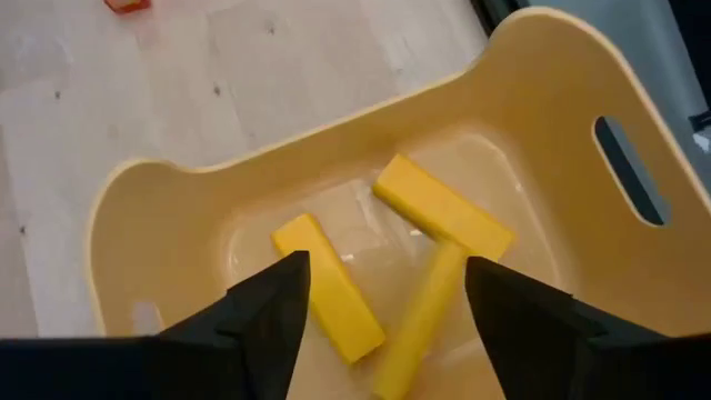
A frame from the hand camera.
In the gripper's forward direction, the gap from the tips to the yellow block at pixel [347, 318] measures 0.05 m.
In the plane perpendicular to the gripper's axis, the tool must move to align with the yellow block at pixel [347, 318] by 0.02 m left and 0.06 m down.
